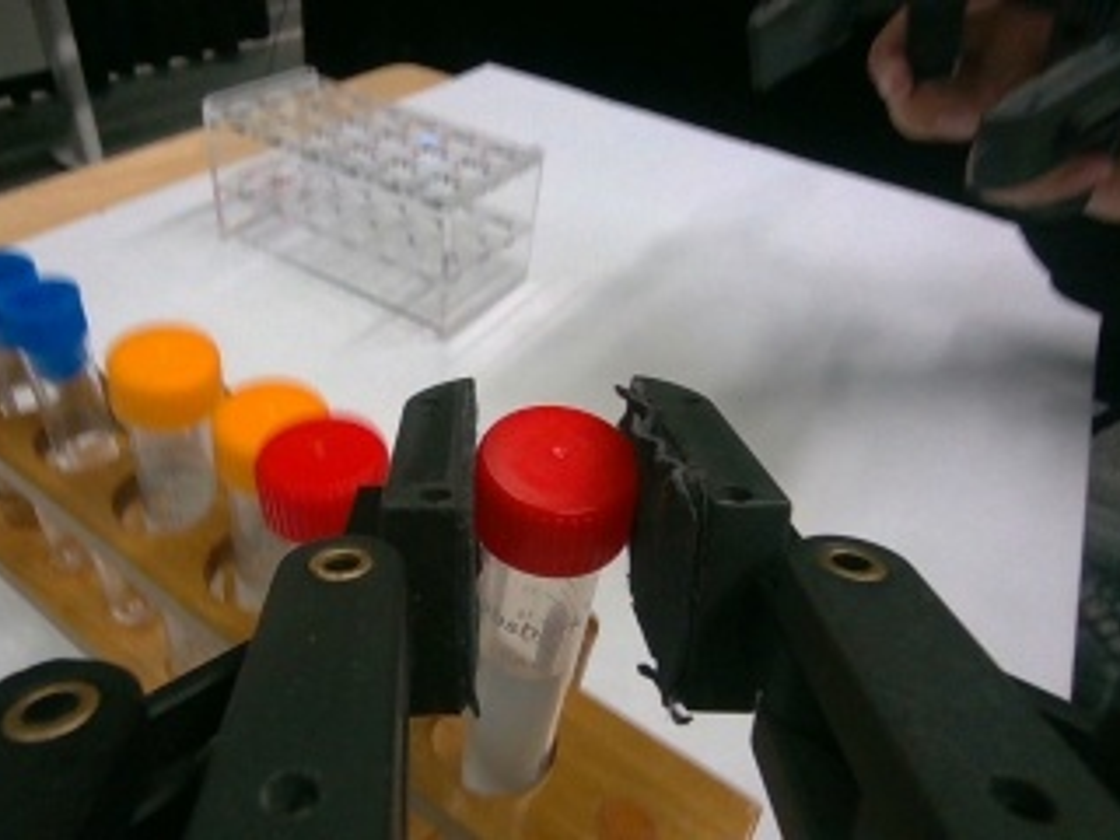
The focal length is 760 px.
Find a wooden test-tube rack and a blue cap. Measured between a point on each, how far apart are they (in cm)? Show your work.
Wooden test-tube rack: pixel (621, 789), depth ≈ 13.1 cm
Blue cap: pixel (43, 323), depth ≈ 15.9 cm
Offset in the image plane ≈ 14.3 cm
Depth offset = 15.9 - 13.1 = 2.8 cm
Total distance = sqrt(offset in the image plane^2 + depth offset^2) = sqrt(14.3^2 + 2.8^2) = 14.6 cm
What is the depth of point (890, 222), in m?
0.513
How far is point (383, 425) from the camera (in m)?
0.321
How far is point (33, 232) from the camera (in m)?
0.450
